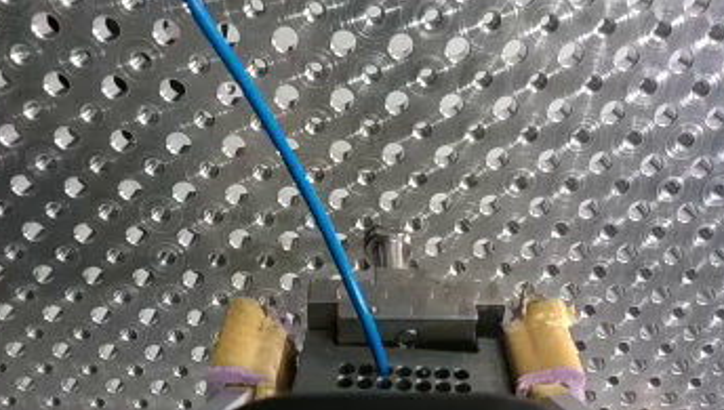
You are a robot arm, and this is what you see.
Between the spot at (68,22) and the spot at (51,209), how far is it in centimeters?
About 7.6 centimeters.
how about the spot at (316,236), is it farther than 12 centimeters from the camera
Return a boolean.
True
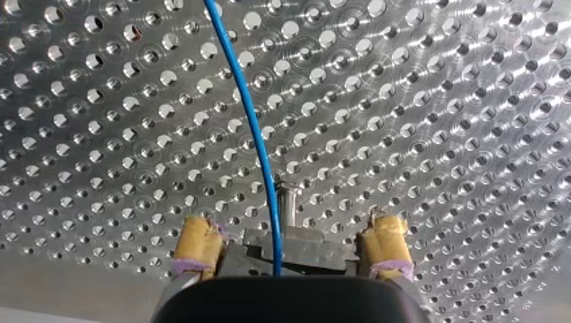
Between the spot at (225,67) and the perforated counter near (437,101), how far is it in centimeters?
About 12.3 centimeters.
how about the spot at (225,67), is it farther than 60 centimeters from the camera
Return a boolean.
False
